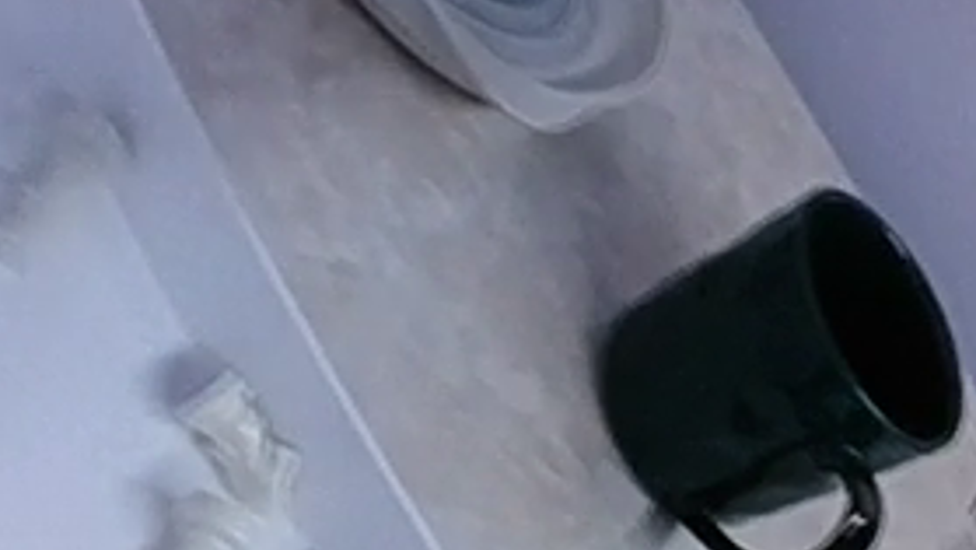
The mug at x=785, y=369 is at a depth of 34.4 centimeters.
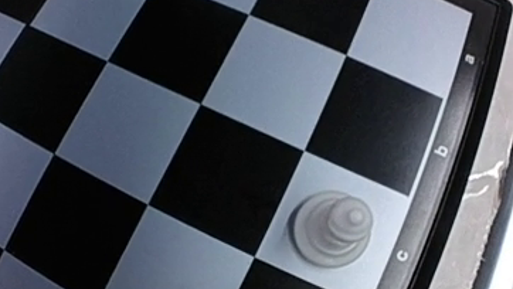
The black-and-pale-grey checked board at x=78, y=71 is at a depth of 14.5 centimeters.
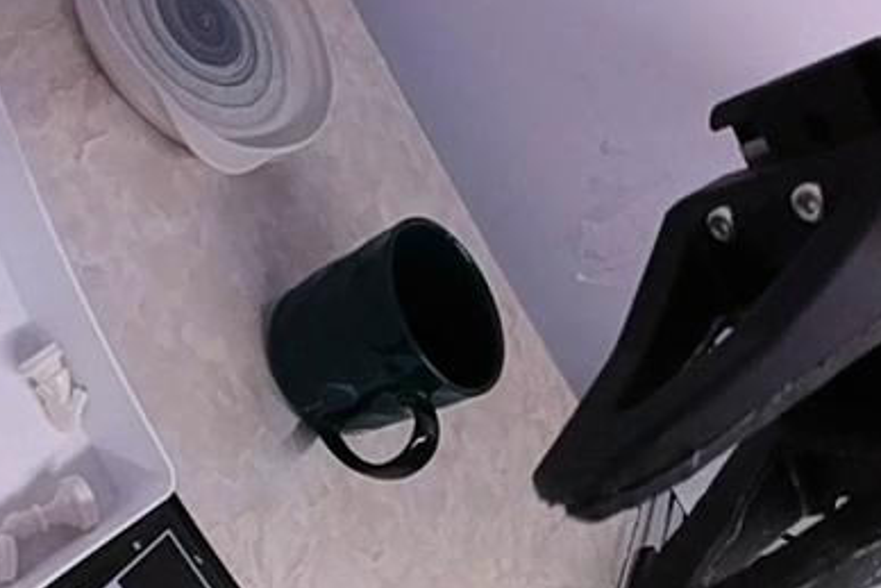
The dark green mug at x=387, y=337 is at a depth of 33.8 centimeters.
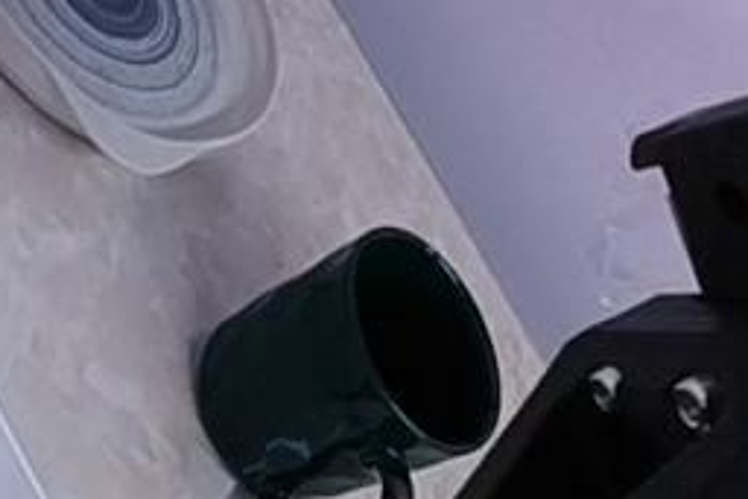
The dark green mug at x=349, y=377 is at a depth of 34.7 centimeters.
